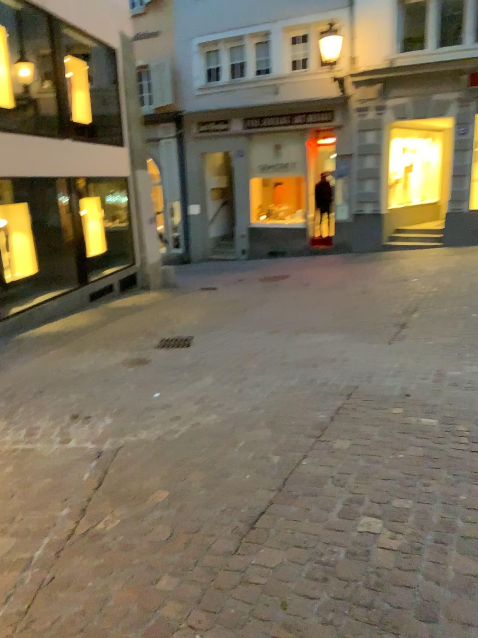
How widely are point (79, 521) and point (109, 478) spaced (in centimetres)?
40

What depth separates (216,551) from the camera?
2.16 metres

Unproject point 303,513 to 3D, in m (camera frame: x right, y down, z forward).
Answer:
(0.29, 0.89, 2.35)

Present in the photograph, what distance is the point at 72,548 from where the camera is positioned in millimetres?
2293

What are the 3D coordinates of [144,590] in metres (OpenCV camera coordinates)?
(-0.35, 1.04, 1.99)

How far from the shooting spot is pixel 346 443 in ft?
9.78

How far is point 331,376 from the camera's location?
4.18 m

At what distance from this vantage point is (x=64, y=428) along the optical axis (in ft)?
11.9

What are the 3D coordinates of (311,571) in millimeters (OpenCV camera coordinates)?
(272, 960, 1967)

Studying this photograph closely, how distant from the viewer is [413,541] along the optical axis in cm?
206

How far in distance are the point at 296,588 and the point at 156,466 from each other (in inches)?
50.5

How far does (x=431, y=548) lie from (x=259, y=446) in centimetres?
126

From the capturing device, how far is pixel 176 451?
10.3 feet

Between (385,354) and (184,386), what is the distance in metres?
1.76

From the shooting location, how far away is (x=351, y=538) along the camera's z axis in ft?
6.97

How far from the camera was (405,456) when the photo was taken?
2750 mm

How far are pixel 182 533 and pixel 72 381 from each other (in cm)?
267
